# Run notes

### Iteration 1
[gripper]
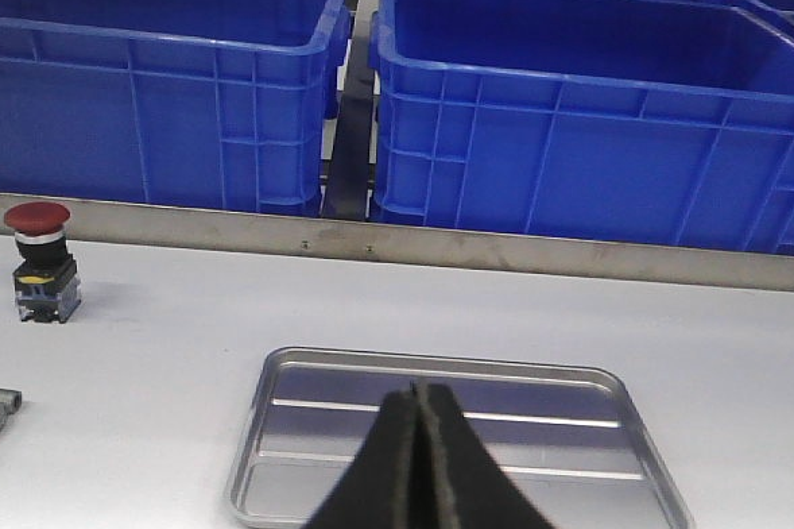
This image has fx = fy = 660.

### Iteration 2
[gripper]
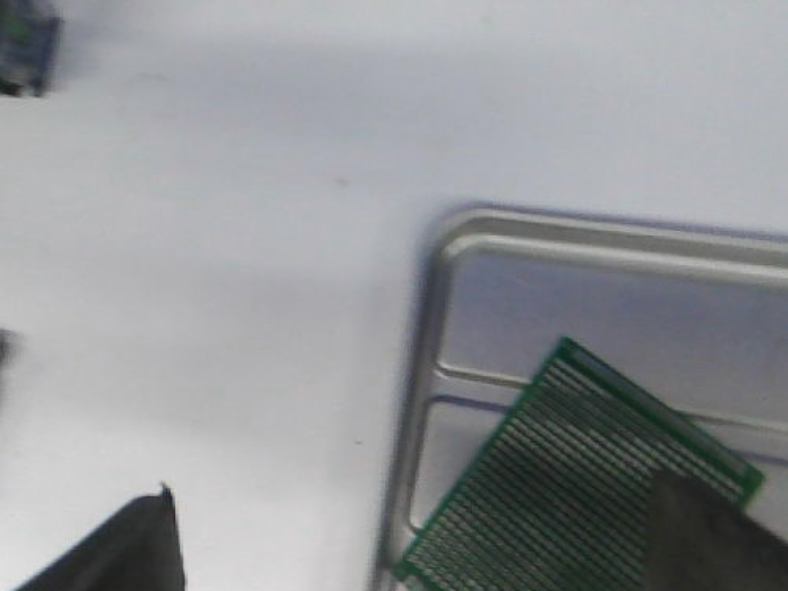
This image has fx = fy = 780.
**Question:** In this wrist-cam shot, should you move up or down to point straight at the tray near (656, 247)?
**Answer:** Up

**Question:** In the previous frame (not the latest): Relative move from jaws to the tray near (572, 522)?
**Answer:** Right 81 mm, down 176 mm, forward 175 mm

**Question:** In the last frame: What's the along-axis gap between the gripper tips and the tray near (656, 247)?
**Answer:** 113 mm

